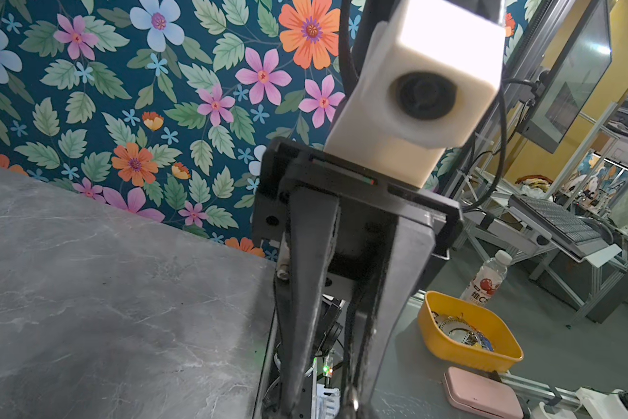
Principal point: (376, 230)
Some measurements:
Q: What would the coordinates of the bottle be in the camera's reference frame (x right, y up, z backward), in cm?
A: [32.7, -13.8, -88.2]
